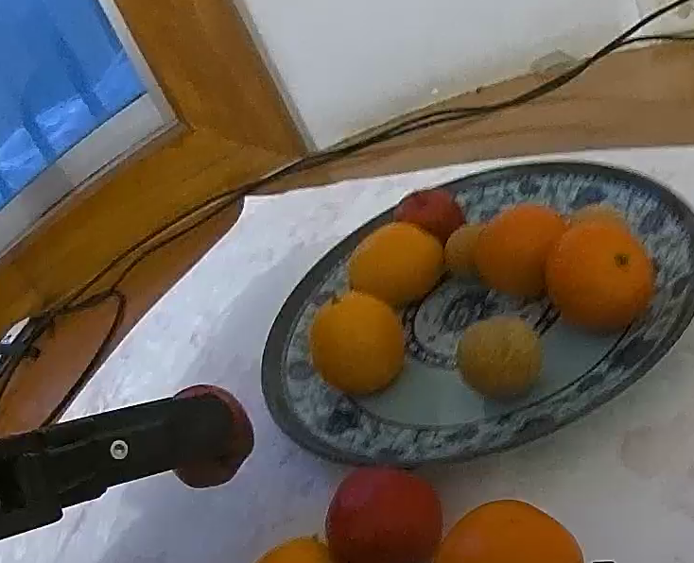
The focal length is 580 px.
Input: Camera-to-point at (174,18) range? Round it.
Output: 48 centimeters
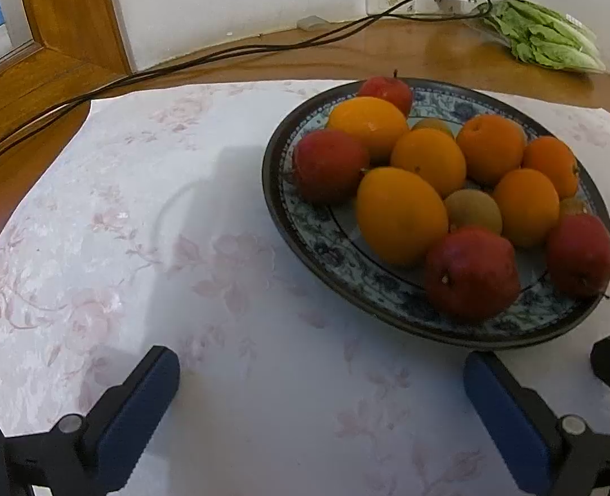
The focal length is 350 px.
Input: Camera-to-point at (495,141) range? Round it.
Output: 14 centimeters
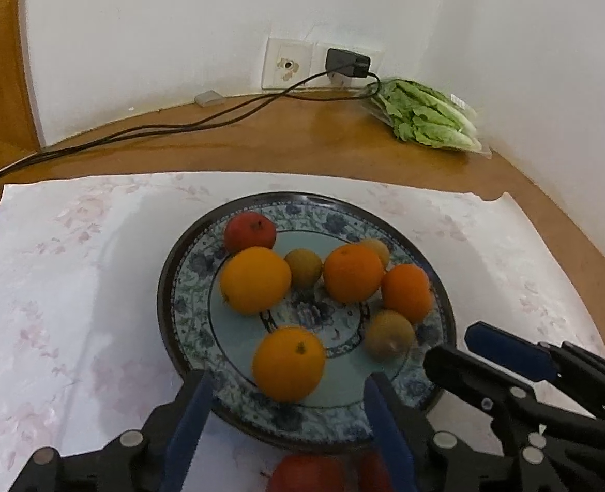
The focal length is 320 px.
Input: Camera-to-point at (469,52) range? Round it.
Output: 53 centimeters
